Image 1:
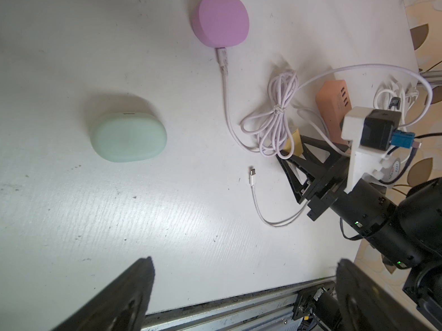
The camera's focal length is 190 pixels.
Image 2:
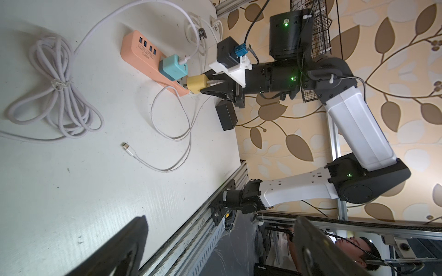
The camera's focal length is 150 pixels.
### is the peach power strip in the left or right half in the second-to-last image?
Right.

